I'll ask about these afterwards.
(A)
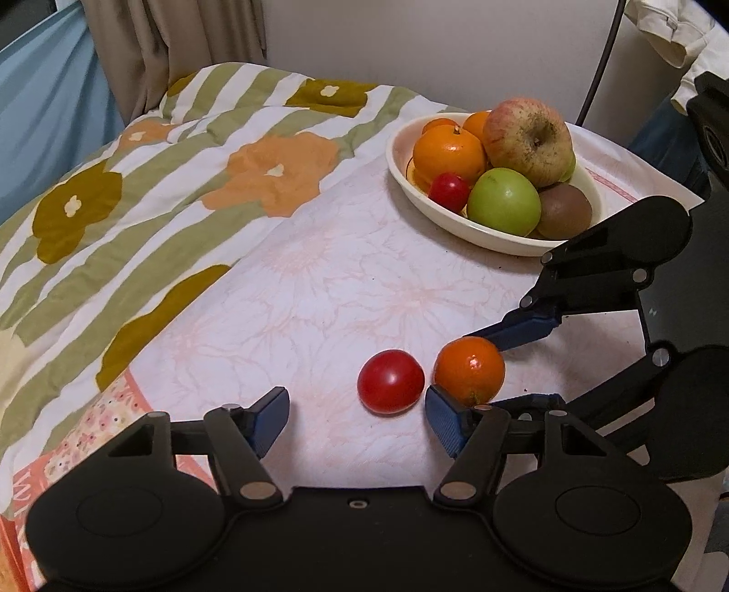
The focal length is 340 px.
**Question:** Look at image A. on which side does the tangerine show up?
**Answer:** right

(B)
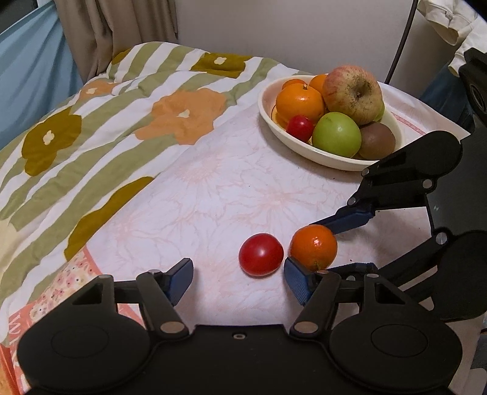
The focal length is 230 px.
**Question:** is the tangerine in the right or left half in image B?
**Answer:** right

